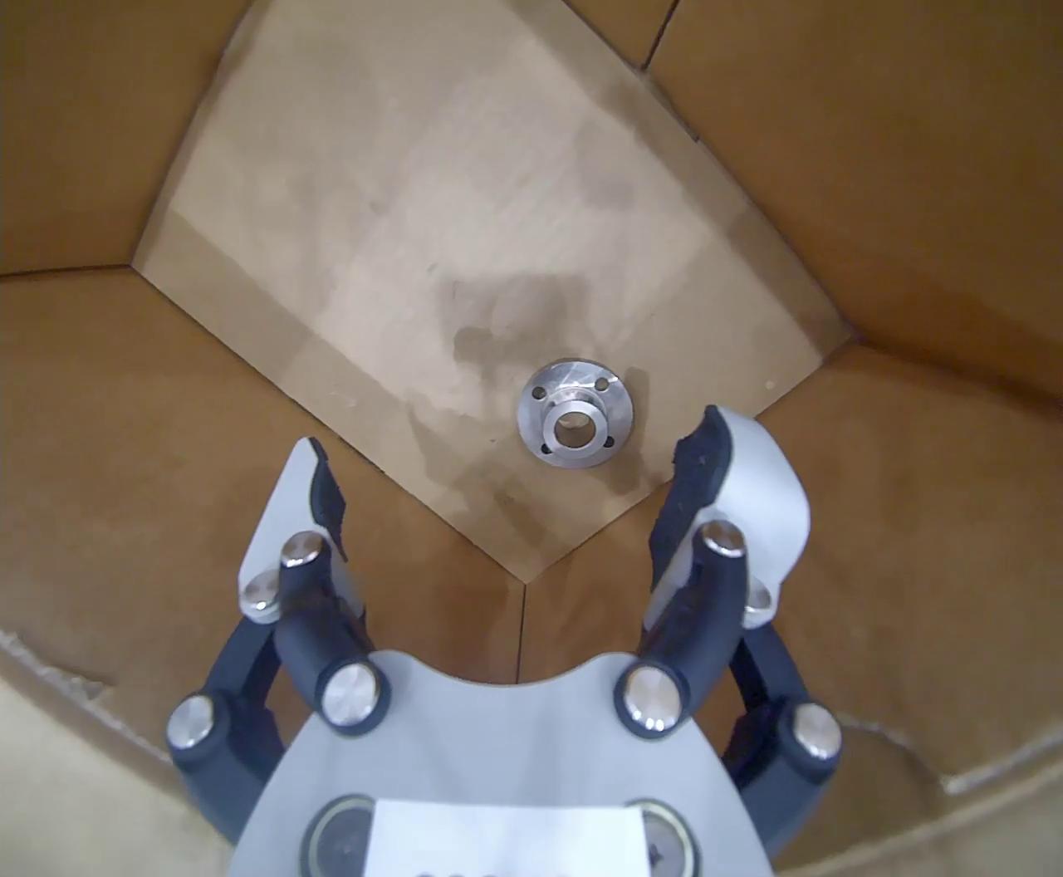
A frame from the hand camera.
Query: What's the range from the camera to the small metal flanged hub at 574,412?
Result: 18.7cm
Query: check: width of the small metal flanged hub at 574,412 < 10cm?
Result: Yes
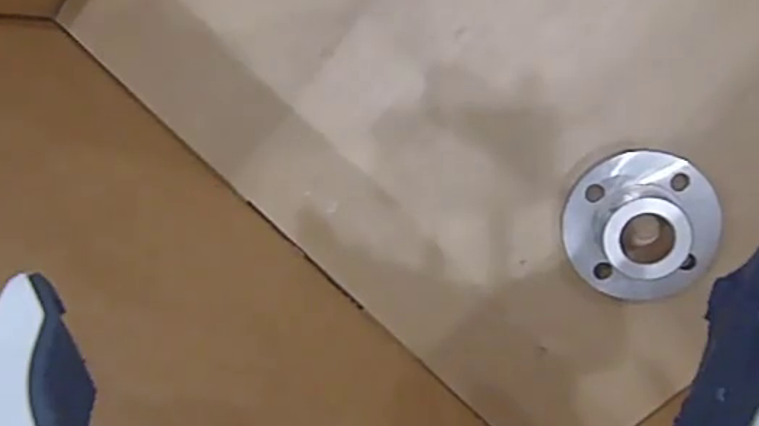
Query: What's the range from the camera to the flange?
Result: 25.4cm
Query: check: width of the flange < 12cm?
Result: Yes
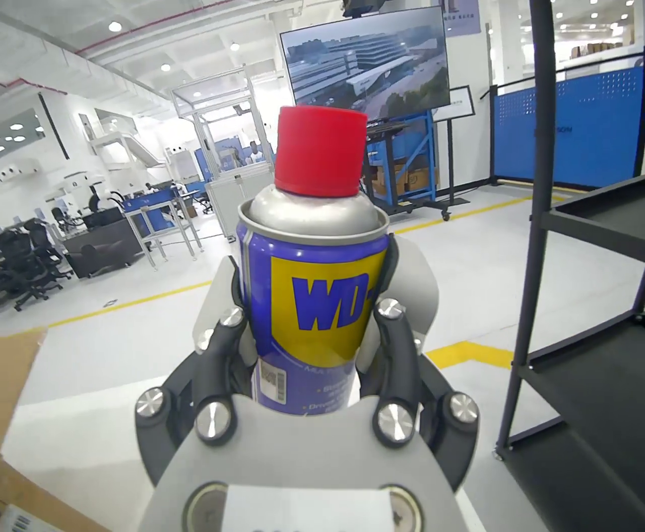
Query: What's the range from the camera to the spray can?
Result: 7.5cm
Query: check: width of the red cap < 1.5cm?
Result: No
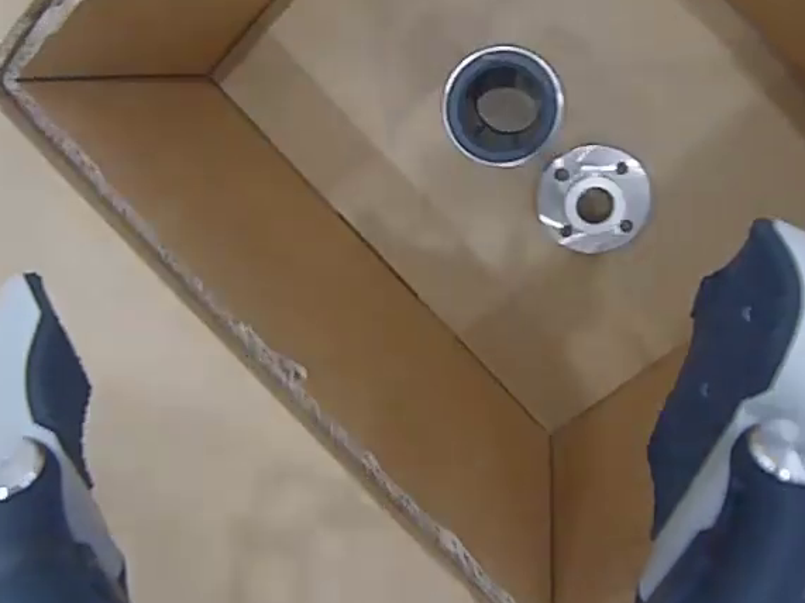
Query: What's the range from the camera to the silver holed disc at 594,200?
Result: 34.9cm
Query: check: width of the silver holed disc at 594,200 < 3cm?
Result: No
